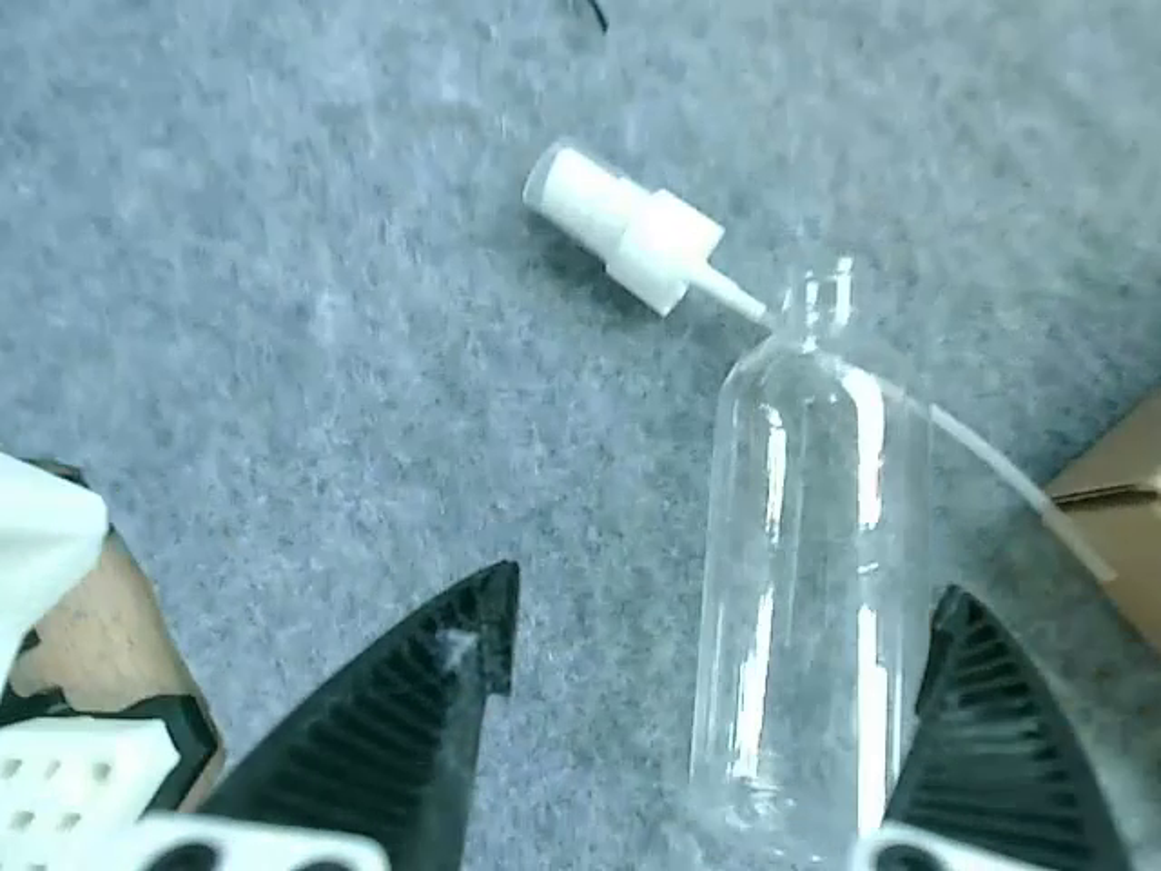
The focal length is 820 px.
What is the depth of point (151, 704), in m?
0.174
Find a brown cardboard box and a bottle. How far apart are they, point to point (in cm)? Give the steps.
Brown cardboard box: at (1111, 490), depth ≈ 15.0 cm
Bottle: at (817, 599), depth ≈ 17.7 cm
Offset across the image ≈ 5.3 cm
Depth offset = 17.7 - 15.0 = 2.7 cm
Straight-line distance = √(offset across the image² + depth offset²) = √(5.3² + 2.7²) = 5.9 cm
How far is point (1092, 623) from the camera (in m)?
0.176
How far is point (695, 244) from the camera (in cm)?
17.2
